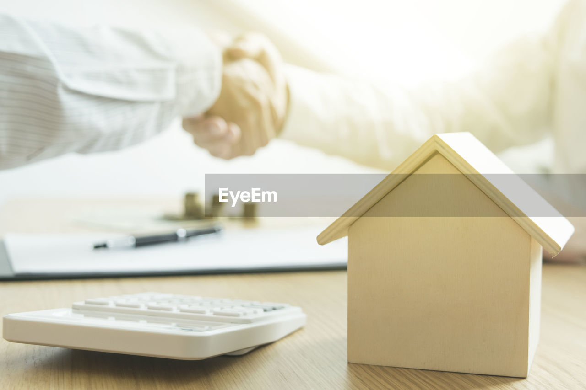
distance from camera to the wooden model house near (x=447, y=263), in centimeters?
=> 41.9 cm.
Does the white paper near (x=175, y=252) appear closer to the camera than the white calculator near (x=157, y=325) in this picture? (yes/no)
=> No.
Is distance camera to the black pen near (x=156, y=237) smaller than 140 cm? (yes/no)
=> Yes.
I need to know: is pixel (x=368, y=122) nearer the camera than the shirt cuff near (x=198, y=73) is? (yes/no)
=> No.
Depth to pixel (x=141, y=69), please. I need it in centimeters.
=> 68.7 cm.
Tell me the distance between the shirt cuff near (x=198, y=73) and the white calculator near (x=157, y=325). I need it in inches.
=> 13.9 in.
